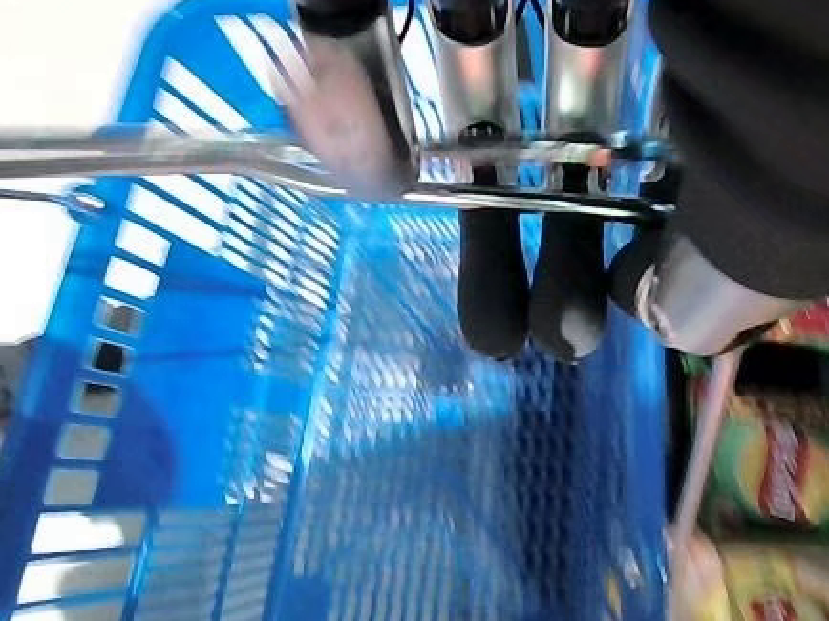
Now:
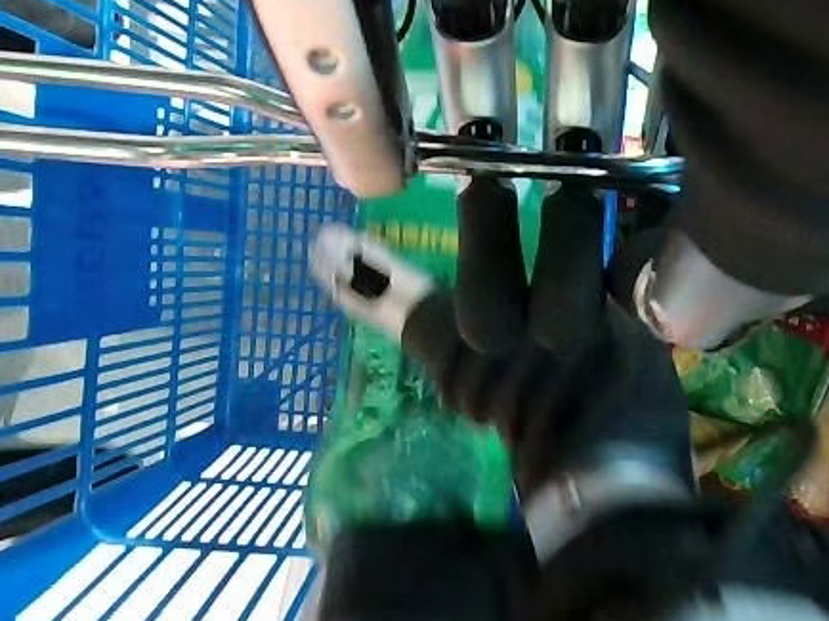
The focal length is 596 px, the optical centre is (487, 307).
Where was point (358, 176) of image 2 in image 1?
moved
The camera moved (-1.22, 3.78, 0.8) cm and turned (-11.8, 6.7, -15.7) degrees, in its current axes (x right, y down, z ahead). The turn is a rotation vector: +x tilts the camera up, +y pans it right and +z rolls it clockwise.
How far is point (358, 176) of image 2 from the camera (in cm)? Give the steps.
Same point in image 1: it moved, so can't triangulate
Depth ≈ 10.6 cm
